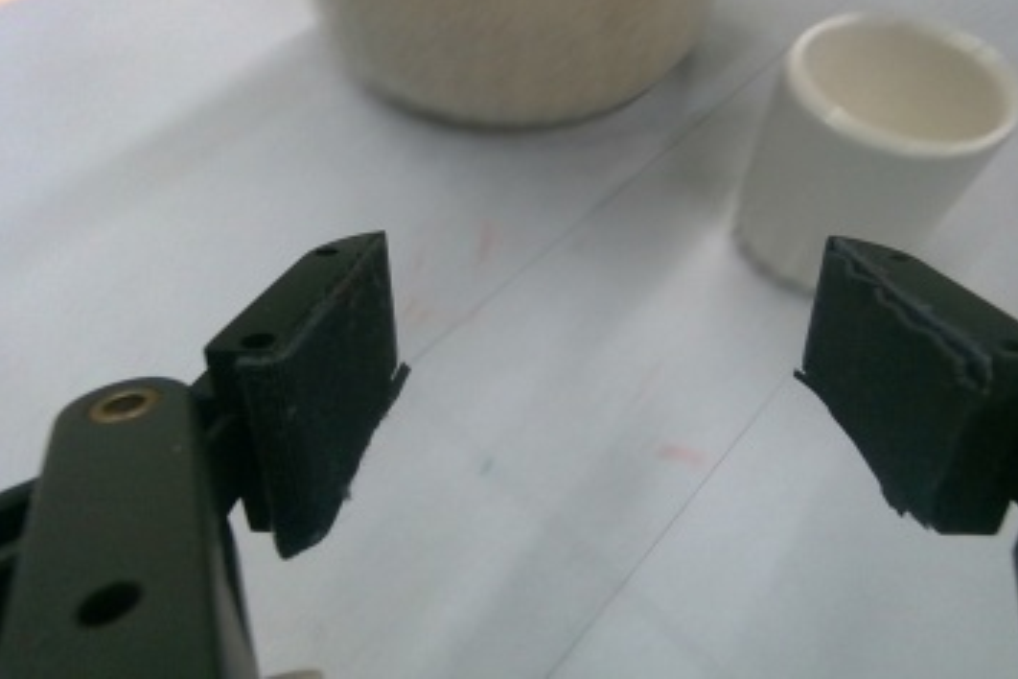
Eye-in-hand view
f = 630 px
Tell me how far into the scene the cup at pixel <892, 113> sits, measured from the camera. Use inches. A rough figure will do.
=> 8 inches
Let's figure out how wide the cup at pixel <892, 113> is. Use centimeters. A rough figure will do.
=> 6 centimeters
